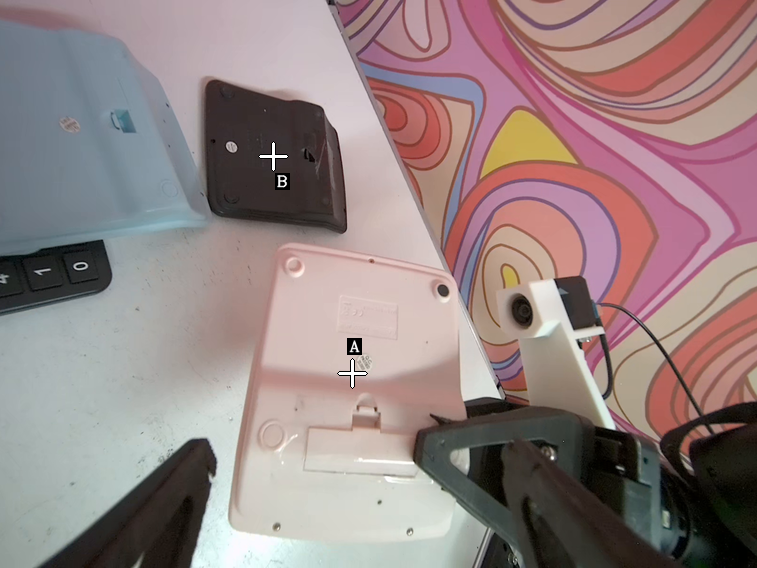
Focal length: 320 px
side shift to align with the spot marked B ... left 8 centimeters
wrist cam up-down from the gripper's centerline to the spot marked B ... up 5 centimeters
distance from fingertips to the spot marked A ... 6 centimeters
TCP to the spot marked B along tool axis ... 25 centimeters
